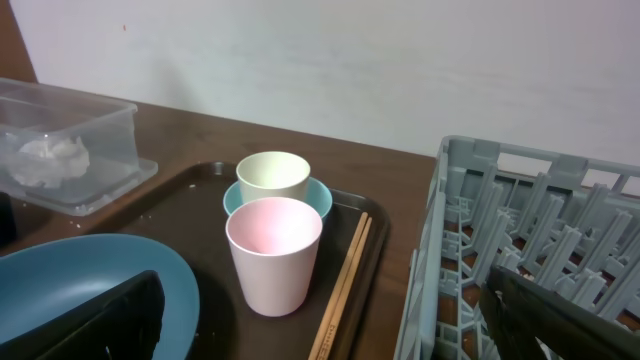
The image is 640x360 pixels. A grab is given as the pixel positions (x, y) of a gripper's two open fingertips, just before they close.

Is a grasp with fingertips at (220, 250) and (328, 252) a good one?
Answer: Yes

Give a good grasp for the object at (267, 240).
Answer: [[218, 253], [328, 249]]

